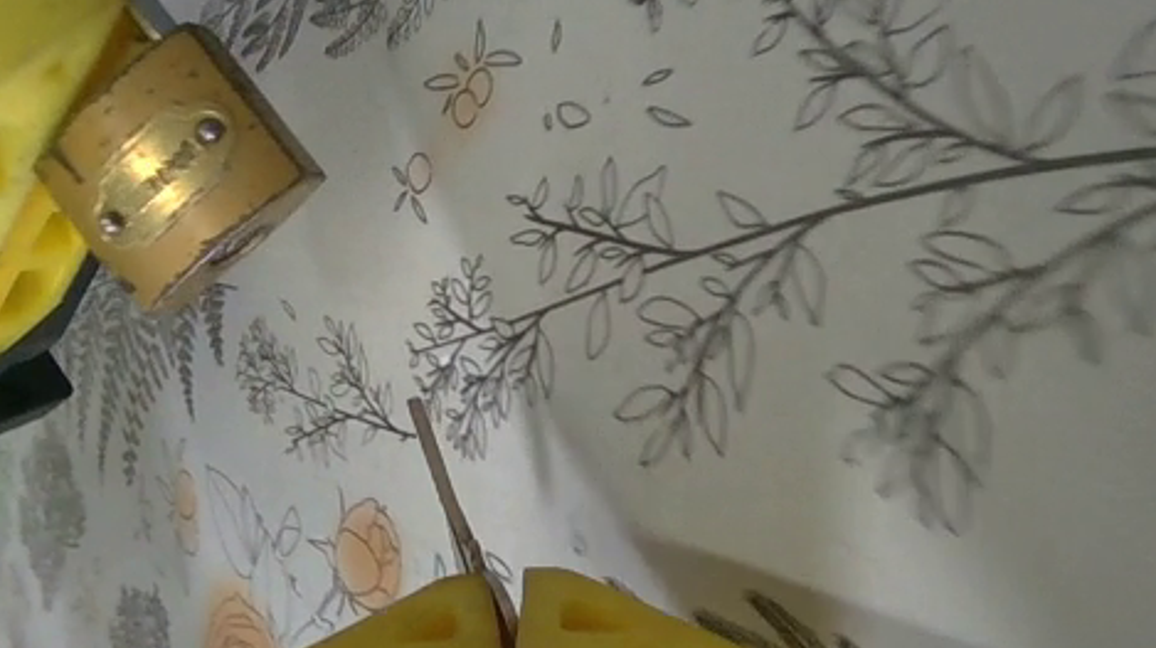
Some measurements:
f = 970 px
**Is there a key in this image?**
yep

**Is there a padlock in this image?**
yep

